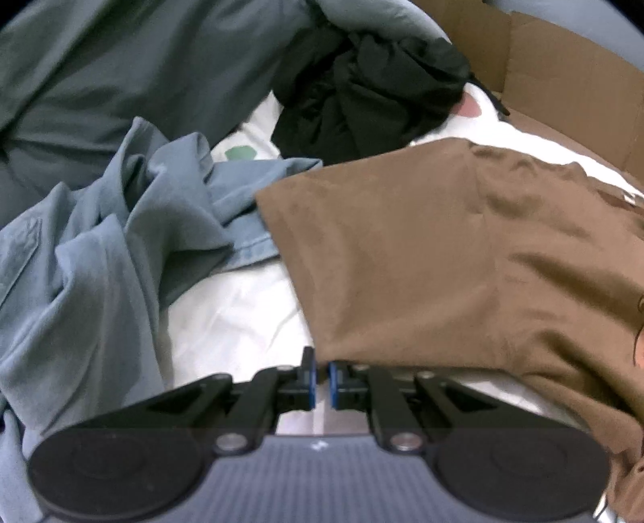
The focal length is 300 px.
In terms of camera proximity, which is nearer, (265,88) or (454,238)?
(454,238)

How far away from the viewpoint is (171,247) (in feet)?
0.648

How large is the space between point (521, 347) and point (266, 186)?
0.213 metres

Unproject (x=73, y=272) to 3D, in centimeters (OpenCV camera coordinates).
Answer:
(-8.7, -0.3, 7.9)

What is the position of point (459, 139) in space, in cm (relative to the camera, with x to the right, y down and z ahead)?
(13.1, -13.2, 23.2)

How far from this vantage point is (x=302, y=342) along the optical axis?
17.0 cm

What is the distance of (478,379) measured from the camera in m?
0.143

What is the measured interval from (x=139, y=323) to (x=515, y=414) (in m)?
0.166

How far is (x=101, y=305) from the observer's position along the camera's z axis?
0.099 meters

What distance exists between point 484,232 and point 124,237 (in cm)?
23.6

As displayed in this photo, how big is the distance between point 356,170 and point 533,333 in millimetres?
177

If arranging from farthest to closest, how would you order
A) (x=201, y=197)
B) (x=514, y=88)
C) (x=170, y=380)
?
(x=514, y=88) → (x=201, y=197) → (x=170, y=380)

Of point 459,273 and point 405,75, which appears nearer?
point 459,273

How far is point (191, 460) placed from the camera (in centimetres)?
4.8

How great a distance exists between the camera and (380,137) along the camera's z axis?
0.255 meters

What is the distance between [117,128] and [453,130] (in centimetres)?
34.6

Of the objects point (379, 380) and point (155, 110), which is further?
point (155, 110)

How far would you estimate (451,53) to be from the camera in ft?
0.800

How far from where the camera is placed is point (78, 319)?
81 millimetres

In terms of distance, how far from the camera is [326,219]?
203 millimetres

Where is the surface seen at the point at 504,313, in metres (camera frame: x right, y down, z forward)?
(0.112, 0.020, 0.155)

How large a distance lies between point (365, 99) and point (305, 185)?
4.81 inches

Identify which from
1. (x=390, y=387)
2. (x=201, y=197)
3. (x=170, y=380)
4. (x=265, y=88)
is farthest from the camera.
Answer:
(x=265, y=88)
